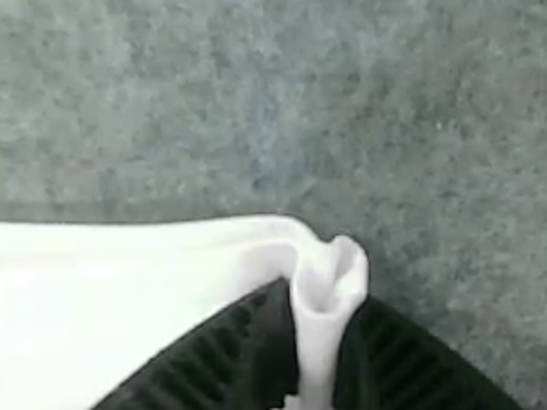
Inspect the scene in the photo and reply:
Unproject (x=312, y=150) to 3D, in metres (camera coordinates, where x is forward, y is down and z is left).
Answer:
(0.112, -0.008, -0.005)

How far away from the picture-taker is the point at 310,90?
0.110 m

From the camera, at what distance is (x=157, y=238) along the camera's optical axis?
11.7 centimetres

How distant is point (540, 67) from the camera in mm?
106

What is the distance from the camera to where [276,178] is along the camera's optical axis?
0.113m

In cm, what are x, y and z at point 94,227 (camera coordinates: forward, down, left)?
(11.8, 0.3, 2.5)

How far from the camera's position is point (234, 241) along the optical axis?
0.116 meters

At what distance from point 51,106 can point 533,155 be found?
2.58 inches

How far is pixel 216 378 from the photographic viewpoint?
103 millimetres

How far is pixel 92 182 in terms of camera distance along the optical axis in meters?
0.116

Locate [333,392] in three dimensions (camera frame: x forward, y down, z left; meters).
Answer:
(0.118, 0.027, -0.009)

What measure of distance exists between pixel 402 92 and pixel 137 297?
1.85 inches

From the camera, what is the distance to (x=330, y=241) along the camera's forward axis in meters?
0.116

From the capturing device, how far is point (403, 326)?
0.111 m

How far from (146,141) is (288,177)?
20 mm

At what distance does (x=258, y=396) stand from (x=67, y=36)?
53 millimetres

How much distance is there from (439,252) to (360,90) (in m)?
0.026
